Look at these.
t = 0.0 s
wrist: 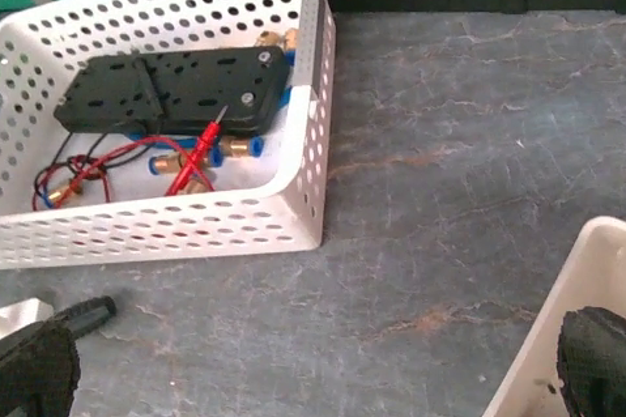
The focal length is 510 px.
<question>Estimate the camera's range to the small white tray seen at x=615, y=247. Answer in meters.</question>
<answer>0.189</answer>
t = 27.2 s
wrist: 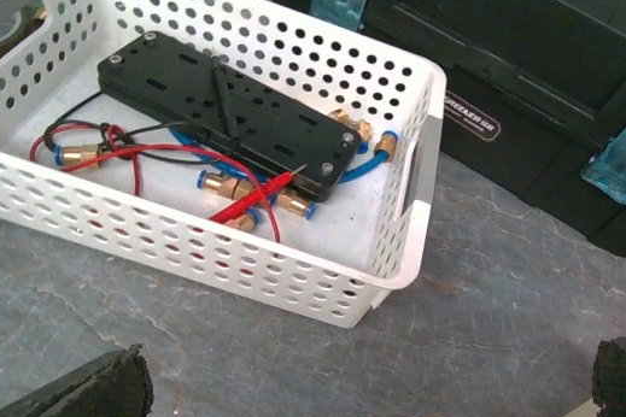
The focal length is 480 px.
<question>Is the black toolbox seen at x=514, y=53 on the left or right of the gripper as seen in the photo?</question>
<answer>right</answer>
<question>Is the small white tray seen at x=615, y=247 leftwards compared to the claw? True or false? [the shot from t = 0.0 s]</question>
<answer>False.</answer>
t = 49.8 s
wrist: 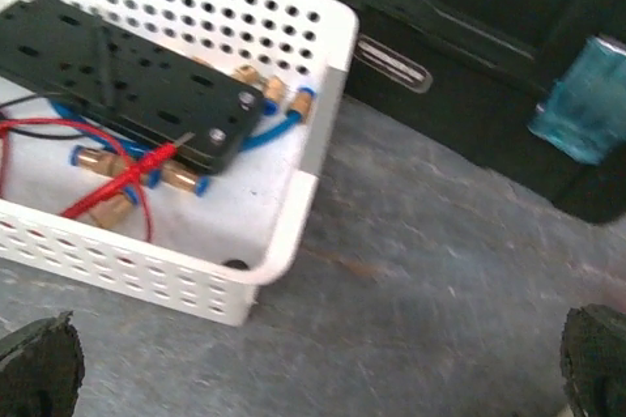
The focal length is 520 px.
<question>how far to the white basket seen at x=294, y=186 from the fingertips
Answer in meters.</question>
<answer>0.154</answer>
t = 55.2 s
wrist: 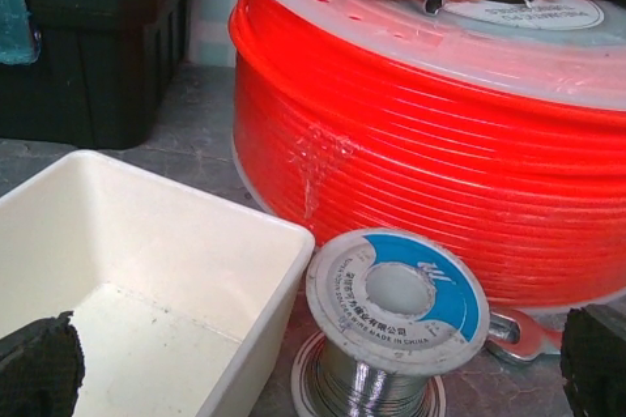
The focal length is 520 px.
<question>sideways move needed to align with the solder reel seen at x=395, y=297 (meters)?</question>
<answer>0.032 to the right</answer>
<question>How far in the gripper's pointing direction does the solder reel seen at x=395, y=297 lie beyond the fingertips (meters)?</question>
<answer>0.072</answer>
